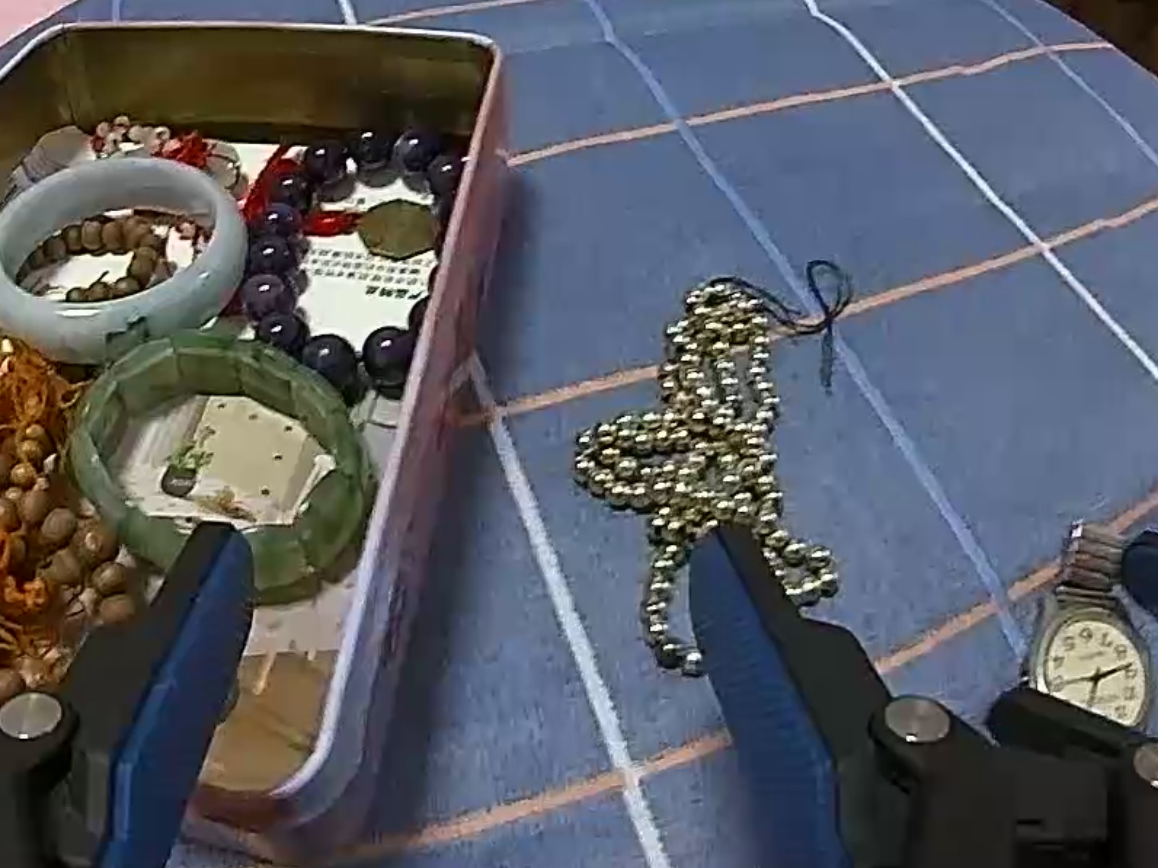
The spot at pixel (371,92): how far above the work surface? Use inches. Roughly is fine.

1

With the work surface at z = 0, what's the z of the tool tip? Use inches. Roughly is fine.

2

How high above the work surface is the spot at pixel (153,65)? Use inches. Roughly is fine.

1

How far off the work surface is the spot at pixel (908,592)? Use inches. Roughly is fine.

0

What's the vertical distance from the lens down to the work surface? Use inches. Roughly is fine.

6

